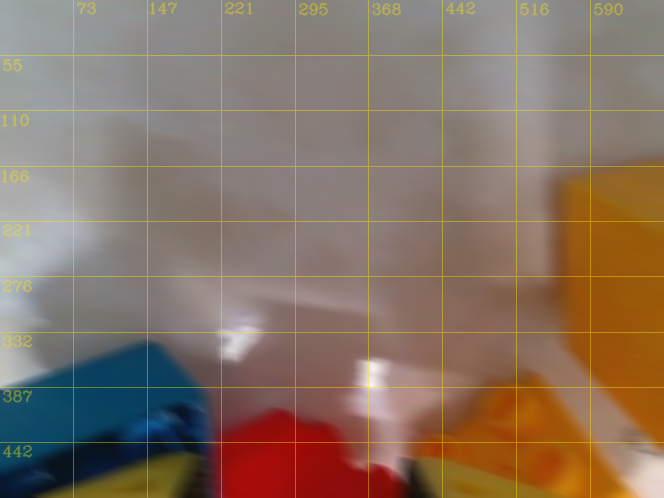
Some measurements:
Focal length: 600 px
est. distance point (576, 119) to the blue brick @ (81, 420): 9 cm
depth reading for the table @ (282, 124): 9 cm
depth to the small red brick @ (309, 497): 9 cm
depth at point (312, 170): 10 cm
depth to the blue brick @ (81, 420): 8 cm
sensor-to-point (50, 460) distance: 8 cm
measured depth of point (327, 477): 9 cm
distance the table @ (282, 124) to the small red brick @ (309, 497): 6 cm
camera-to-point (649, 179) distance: 9 cm
